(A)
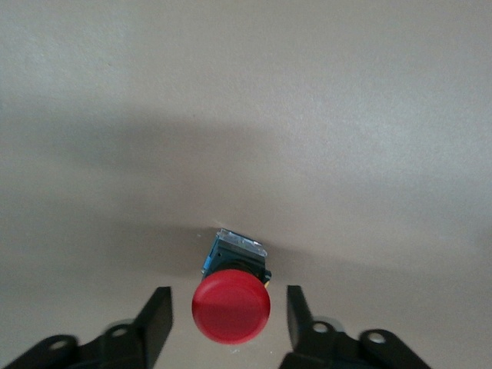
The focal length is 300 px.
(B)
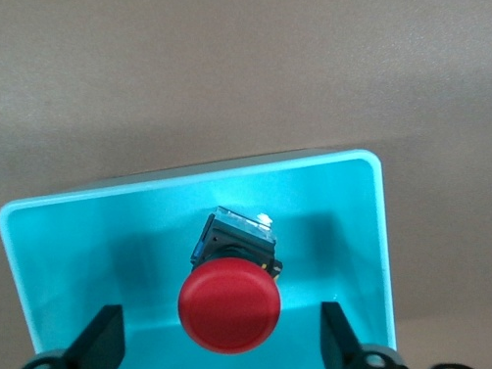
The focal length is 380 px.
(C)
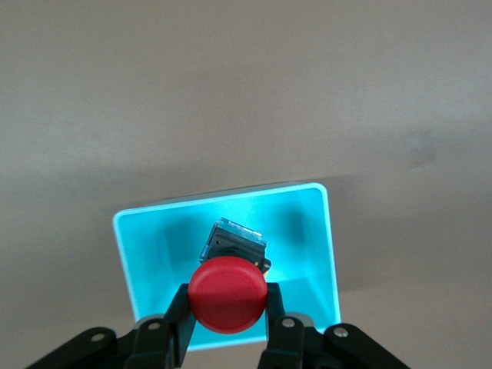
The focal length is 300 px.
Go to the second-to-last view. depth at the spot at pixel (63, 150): 21.1 cm
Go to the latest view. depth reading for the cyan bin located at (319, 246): 22.8 cm
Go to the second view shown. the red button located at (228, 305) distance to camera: 15.2 cm
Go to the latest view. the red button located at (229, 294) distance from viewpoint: 14.6 cm
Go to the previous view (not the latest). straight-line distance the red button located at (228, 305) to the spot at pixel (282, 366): 7.1 cm
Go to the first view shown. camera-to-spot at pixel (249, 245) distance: 21.5 cm
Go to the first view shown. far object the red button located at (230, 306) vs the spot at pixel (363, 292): the spot at pixel (363, 292)
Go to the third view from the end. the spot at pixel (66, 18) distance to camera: 18.7 cm
